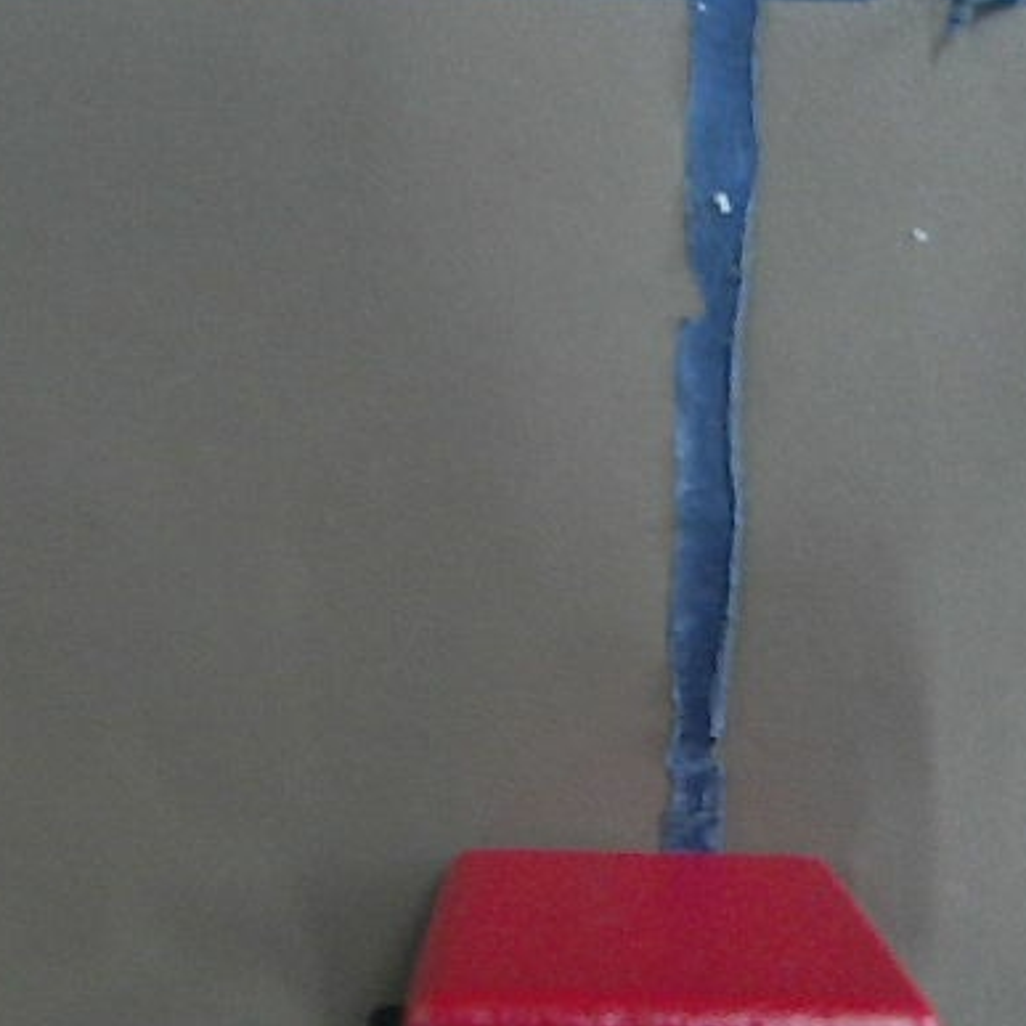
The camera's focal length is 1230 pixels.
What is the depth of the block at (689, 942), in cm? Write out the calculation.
Physical span ≈ 5.2 cm
Edges: (425, 942), (884, 942)
Apparent span = 884 - 425 = 459 px
Depth = focal length * physical span / apparent span = 1230 * 5.2 / 459 = 13.9 cm
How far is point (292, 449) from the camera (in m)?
0.16
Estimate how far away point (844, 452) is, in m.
0.16
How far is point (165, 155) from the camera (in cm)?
16.5
